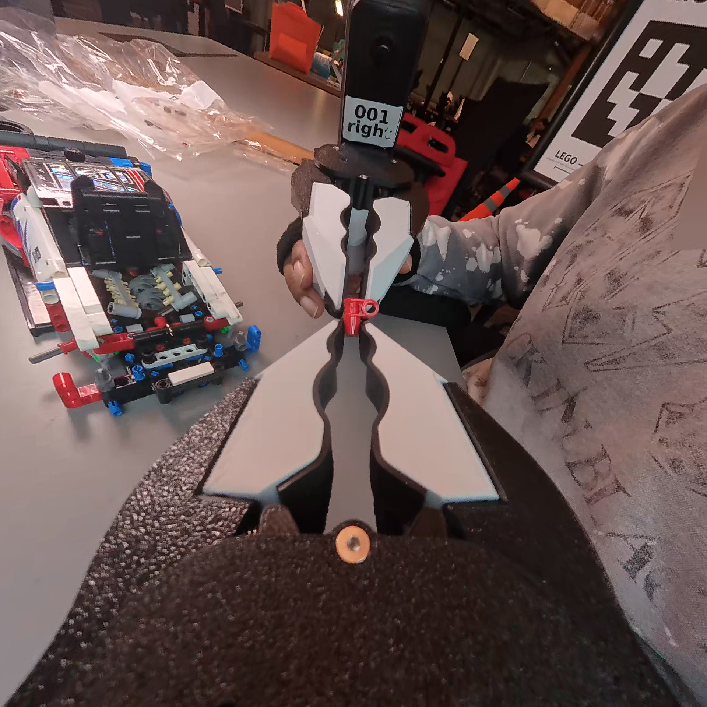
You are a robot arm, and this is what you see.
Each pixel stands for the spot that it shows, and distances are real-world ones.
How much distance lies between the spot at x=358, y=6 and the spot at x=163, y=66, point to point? approx. 55.0cm
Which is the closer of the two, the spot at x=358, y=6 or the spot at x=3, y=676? the spot at x=3, y=676
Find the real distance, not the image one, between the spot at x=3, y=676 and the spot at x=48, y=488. approx. 6.7cm
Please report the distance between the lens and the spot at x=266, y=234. approx. 38.2cm
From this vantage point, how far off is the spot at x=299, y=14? approx. 198.4cm
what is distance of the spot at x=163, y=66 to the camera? approx. 49.2cm
